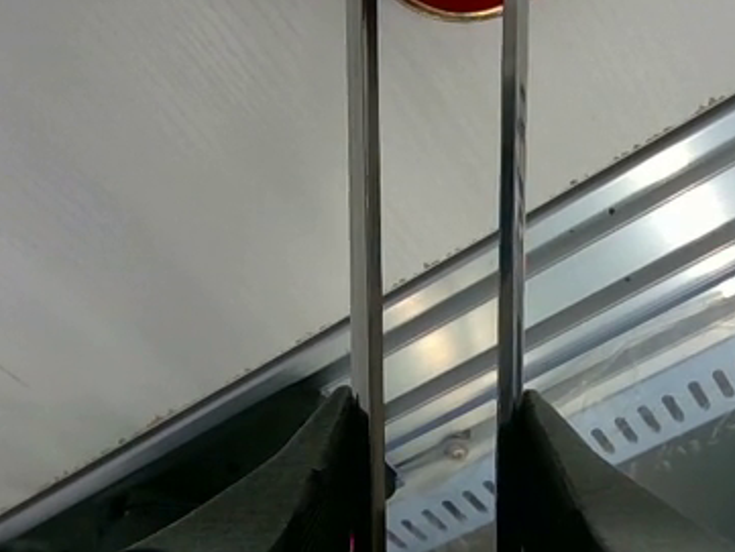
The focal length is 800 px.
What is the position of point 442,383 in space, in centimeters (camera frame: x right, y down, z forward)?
(3.1, 4.4, 32.3)

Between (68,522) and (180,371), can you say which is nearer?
(180,371)

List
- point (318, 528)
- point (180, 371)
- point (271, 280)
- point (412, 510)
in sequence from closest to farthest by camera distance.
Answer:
1. point (318, 528)
2. point (271, 280)
3. point (180, 371)
4. point (412, 510)

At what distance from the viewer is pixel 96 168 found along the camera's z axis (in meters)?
0.277

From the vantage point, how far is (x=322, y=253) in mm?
291

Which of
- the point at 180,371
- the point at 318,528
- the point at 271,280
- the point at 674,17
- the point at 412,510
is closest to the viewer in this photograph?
the point at 318,528

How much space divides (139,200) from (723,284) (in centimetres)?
21.3

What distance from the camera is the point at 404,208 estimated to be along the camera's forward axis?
280 mm

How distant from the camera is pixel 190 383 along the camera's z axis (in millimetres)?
328

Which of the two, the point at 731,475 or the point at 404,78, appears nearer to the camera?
the point at 404,78

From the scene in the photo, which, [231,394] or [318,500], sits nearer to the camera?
[318,500]

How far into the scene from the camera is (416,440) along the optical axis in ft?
1.111

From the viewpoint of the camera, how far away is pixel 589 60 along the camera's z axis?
247mm

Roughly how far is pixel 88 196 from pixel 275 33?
8.8cm

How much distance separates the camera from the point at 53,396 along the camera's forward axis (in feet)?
1.095

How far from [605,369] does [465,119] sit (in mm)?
122

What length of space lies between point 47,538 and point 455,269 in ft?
0.759

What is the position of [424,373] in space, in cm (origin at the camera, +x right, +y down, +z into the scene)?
(2.3, 3.9, 32.0)

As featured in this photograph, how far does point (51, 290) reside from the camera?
30.5 cm

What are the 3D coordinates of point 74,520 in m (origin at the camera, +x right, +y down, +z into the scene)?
(-0.131, 0.110, 0.370)

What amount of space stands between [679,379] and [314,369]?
149 millimetres

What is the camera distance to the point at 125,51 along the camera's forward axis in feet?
0.834

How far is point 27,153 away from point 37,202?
1.8cm
